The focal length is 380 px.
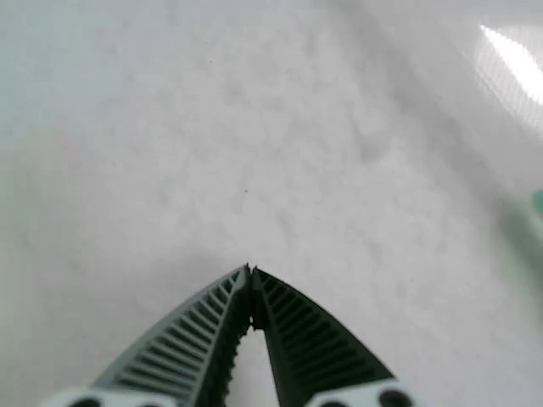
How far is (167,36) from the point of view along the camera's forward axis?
7.90 inches

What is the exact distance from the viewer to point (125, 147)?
7.52 inches

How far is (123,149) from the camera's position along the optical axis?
0.191 metres

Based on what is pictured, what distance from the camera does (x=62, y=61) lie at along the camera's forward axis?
0.672 feet

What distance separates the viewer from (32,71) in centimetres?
20.6

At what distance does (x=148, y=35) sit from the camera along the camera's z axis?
20.2 centimetres

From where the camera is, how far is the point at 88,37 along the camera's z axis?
206mm
